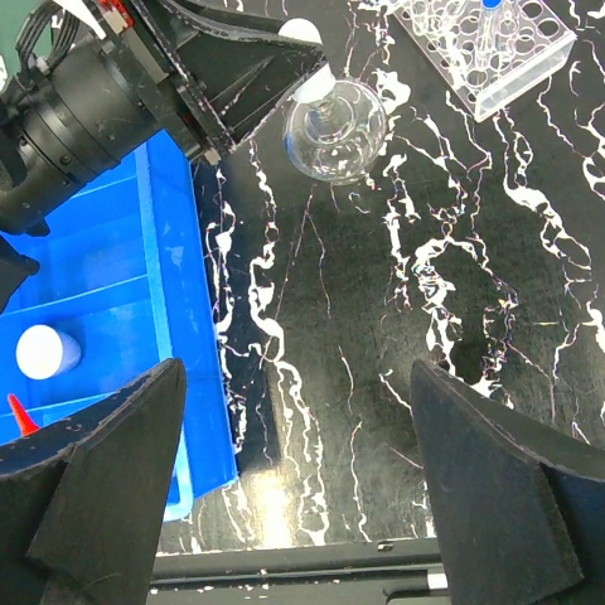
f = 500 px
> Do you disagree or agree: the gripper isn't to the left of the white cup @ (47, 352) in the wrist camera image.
agree
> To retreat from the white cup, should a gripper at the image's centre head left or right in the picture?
right
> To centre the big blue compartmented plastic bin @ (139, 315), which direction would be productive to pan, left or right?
left
